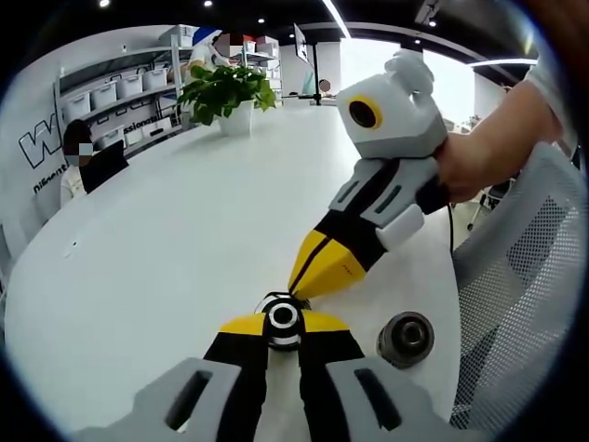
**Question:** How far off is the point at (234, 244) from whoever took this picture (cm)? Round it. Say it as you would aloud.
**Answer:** twenty-one centimetres

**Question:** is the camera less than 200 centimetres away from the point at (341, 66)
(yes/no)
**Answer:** no

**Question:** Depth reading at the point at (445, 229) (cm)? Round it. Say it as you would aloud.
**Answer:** twenty-one centimetres

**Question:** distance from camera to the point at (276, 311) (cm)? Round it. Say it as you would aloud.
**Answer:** twelve centimetres

